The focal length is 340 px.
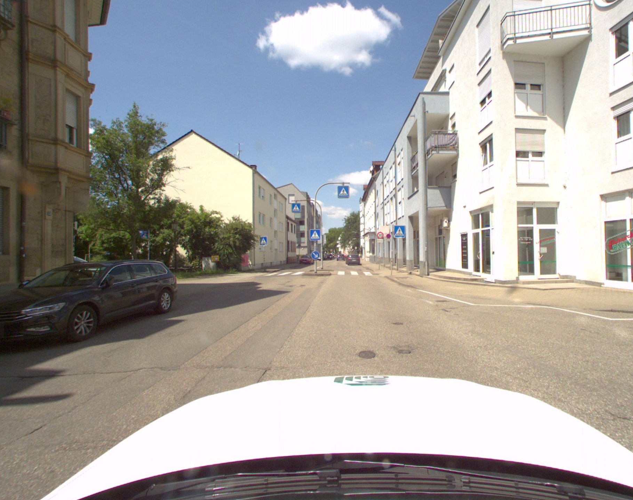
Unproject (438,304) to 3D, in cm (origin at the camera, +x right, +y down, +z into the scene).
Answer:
(368, 162, 969)

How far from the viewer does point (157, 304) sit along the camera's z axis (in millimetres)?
9163

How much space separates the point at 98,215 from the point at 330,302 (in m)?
18.4

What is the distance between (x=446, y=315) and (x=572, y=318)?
2.75 m

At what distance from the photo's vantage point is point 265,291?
14710 millimetres

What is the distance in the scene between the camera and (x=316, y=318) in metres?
8.13

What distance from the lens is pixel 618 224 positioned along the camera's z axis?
507 inches

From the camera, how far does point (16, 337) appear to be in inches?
248

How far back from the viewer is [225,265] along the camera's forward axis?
28859 millimetres

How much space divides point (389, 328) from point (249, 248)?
81.9ft

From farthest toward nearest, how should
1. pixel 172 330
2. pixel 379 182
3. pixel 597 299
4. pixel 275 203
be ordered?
1. pixel 275 203
2. pixel 379 182
3. pixel 597 299
4. pixel 172 330

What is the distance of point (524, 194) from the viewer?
1278 cm

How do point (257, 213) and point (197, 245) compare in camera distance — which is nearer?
point (197, 245)

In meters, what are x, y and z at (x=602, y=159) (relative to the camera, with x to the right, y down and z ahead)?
(10.42, -3.26, 11.07)

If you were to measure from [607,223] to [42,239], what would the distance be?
2109cm

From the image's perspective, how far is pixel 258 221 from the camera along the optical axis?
35.2 m

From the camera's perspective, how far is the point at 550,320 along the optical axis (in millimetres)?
6747

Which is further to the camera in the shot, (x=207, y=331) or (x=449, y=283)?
(x=449, y=283)

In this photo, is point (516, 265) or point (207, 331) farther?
point (516, 265)

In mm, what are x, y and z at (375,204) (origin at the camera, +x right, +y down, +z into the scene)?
(7845, -5819, 43228)

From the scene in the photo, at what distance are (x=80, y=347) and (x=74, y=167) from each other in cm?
786

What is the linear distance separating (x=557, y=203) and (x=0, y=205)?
61.3 feet

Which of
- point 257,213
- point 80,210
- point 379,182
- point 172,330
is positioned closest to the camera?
point 172,330
